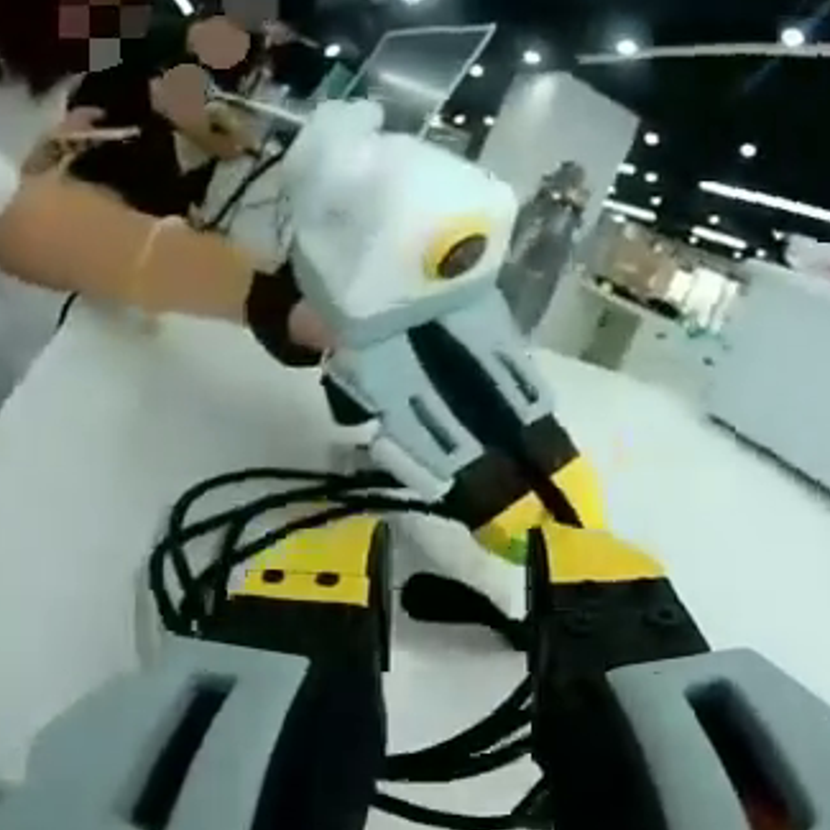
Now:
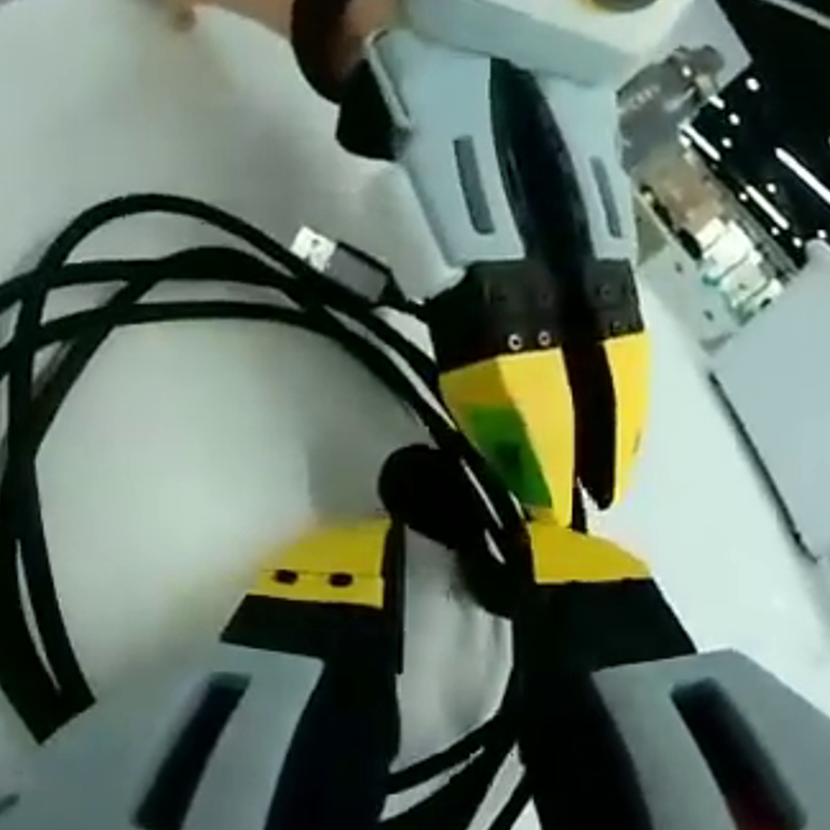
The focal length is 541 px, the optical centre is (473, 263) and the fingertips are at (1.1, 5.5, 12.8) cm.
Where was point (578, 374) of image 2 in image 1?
[548, 500]
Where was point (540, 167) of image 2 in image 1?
[466, 381]
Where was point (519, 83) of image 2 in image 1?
[428, 332]
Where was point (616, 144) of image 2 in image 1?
[512, 321]
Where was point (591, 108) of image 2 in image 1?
[480, 318]
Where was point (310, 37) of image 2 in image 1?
[265, 326]
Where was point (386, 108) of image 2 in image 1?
[358, 404]
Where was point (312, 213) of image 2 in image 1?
[318, 444]
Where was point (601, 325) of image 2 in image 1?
[545, 468]
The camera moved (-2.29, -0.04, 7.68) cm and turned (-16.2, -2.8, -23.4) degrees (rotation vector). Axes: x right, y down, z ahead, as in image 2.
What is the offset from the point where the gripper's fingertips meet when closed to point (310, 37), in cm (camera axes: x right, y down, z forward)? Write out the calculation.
Same point in image 1: (265, 326)
Lens distortion: too large to triangulate
Depth ≈ 16.5 cm
Right of the camera ≈ -5.5 cm
Down from the camera ≈ -7.6 cm
Offset = (right, down, depth) − fingertips = (-5.5, -7.6, 16.5) − (1.1, 5.5, 12.8) = (-6.6, -13.1, 3.7) cm
Between the fingers? no
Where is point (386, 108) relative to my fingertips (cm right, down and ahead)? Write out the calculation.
Same point in image 1: (358, 404)
Lens distortion: too large to triangulate
Depth ≈ 13.5 cm
Right of the camera = (x − centre x) × depth / focal length = (386 − 473) × 13.5 / 541 = -2.2 cm
Down from the camera = (y − centre y) × depth / focal length = (108 − 263) × 13.5 / 541 = -3.9 cm
Offset = (right, down, depth) − fingertips = (-2.2, -3.9, 13.5) − (1.1, 5.5, 12.8) = (-3.3, -9.4, 0.7) cm
Between the fingers? no
